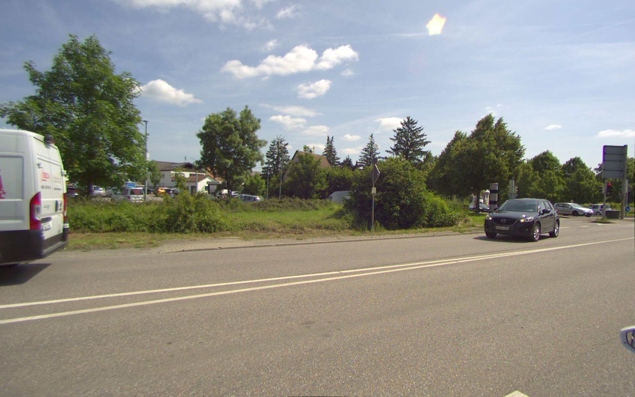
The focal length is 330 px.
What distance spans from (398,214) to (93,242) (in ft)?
54.6

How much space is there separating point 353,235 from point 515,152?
27.5 metres

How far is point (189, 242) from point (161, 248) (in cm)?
93

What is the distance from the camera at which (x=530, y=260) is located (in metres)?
8.18

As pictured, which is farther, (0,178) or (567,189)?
(567,189)

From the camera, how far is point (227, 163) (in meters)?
24.7

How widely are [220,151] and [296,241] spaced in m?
16.8

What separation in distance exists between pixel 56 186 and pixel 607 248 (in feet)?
47.3

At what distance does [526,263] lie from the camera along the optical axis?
25.6 ft

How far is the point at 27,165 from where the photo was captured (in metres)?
5.34

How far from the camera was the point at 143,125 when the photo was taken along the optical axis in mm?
21406

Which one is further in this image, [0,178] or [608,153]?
[608,153]

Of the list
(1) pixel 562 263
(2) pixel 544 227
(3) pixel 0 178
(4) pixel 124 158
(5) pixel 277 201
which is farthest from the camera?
(5) pixel 277 201

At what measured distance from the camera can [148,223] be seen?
13.7 meters

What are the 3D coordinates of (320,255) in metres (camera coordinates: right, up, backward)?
(0.03, -1.36, -8.42)

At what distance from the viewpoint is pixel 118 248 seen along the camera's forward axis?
8.68m

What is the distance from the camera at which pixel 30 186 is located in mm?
5330

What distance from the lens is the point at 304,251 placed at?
29.1 ft

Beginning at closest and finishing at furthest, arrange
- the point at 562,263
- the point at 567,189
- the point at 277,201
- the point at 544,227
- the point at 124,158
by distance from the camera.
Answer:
the point at 562,263, the point at 544,227, the point at 124,158, the point at 277,201, the point at 567,189

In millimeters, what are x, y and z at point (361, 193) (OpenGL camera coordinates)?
(2737, 464, -21131)

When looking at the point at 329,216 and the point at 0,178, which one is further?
the point at 329,216

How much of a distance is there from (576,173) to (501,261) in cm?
7113

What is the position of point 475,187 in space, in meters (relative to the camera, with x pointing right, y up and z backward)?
(16.17, 1.37, -33.91)
